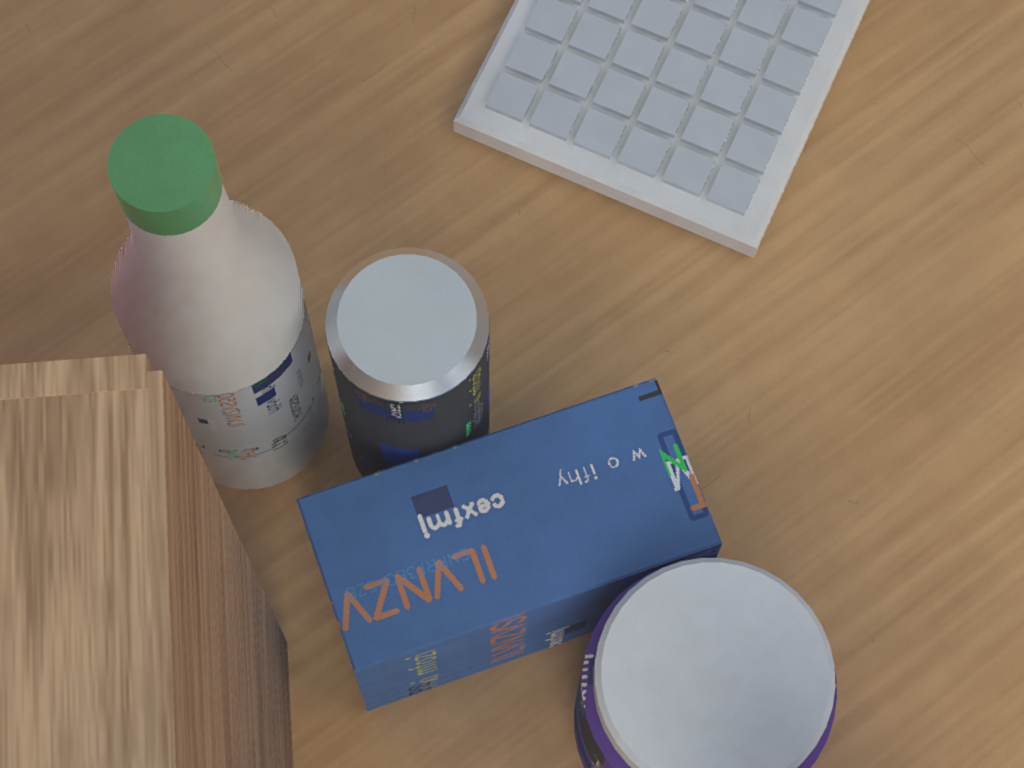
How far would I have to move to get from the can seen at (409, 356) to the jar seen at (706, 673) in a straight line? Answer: 5.5 inches
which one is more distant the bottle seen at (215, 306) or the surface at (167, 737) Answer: The bottle seen at (215, 306)
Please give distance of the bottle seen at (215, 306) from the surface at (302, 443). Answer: 5.5 inches
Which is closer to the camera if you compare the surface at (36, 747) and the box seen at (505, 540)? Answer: The surface at (36, 747)
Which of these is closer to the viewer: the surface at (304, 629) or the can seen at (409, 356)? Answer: The can seen at (409, 356)
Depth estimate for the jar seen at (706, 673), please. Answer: 26.5 inches
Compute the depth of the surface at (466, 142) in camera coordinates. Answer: 33.1 inches
